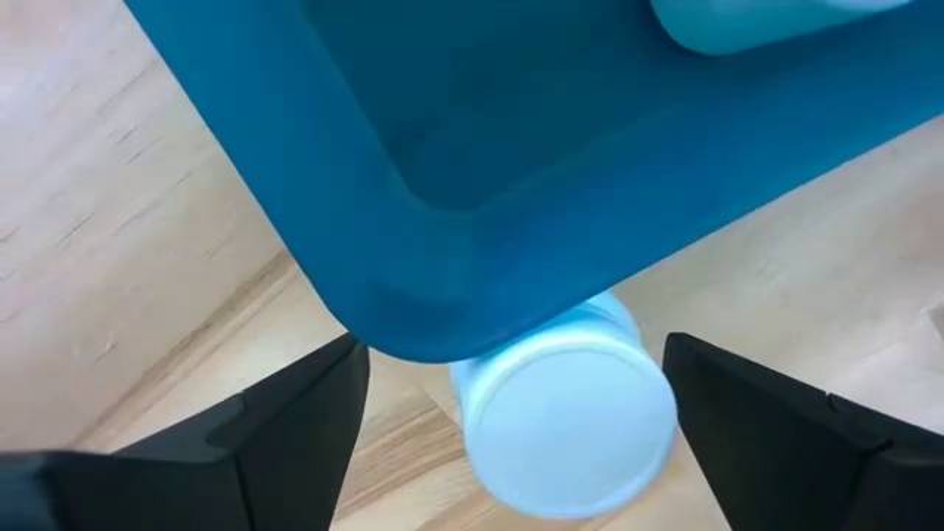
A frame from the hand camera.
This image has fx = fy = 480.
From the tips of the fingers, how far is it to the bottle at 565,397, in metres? From the fingertips, the distance to the bottle at 565,397 comes to 0.032 m.
